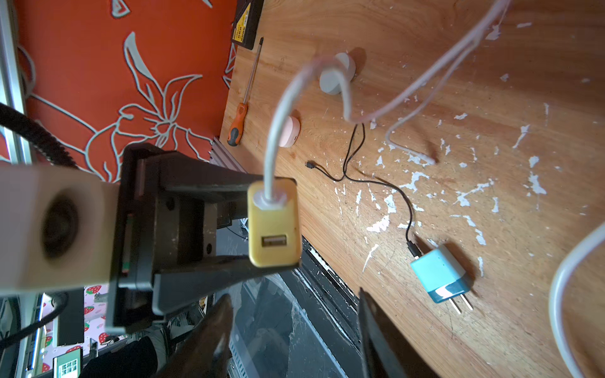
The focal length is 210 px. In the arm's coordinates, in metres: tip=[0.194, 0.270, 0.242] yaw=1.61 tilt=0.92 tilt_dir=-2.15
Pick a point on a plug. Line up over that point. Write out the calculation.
Plug: at (446, 281)
Spot straight below the gripper: (438, 233)
Gap right in the picture ≈ 0.012 m
Gap up in the picture ≈ -0.042 m
Picture right, in the arm's axes = (cos(yaw), sin(yaw)) = (cos(1.61), sin(1.61)) = (-0.039, 0.999)
Picture up, in the arm's axes = (-sin(yaw), cos(yaw)) = (-0.999, -0.039)
Move = gap right * picture right + gap up * picture up = 0.012 * (-0.039, 0.999) + (-0.042) * (-0.999, -0.039) = (0.041, 0.014) m
Target = tip + move = (0.194, 0.270) + (0.041, 0.014) = (0.235, 0.284) m
Distance to move = sqrt(0.041^2 + 0.014^2) = 0.043 m
Already lined up (within 0.02 m)? 0.043 >= 0.02, so no
